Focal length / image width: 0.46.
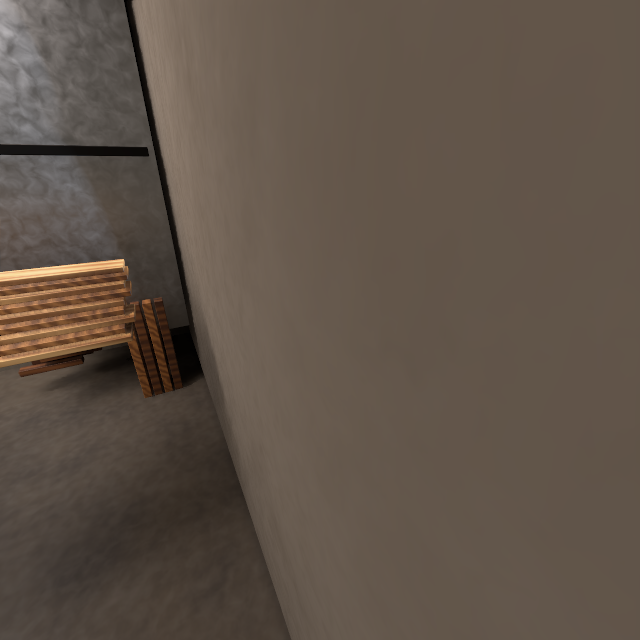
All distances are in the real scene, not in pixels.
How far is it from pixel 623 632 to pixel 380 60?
10.88 inches

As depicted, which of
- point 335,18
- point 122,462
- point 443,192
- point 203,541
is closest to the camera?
point 443,192

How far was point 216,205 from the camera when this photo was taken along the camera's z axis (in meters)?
0.638

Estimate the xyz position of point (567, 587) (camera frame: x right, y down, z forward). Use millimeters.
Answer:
(107, 116, 137)

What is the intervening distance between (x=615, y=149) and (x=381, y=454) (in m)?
0.230

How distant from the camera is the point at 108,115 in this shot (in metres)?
1.454

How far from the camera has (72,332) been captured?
101.8 centimetres

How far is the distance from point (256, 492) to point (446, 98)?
1100 millimetres

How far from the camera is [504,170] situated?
0.125 meters

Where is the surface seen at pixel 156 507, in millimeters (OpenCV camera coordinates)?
(-697, 799, 1348)

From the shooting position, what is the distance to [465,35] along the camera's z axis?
0.418 feet

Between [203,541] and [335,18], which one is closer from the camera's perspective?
[335,18]

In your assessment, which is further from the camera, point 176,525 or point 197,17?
point 176,525

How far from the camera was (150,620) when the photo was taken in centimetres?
101.2

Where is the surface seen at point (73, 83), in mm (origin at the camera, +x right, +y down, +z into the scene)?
(-1063, -1020, 1363)

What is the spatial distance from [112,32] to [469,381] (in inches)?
78.50

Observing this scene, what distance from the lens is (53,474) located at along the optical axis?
4.894 feet

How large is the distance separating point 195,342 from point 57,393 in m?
0.877

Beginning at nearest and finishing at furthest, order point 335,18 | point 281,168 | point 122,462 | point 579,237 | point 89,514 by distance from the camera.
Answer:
point 579,237 → point 335,18 → point 281,168 → point 89,514 → point 122,462

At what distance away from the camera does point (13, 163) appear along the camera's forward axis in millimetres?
1373

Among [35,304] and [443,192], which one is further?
[35,304]

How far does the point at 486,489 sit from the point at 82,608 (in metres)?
1.503

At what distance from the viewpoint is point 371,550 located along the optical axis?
310 millimetres
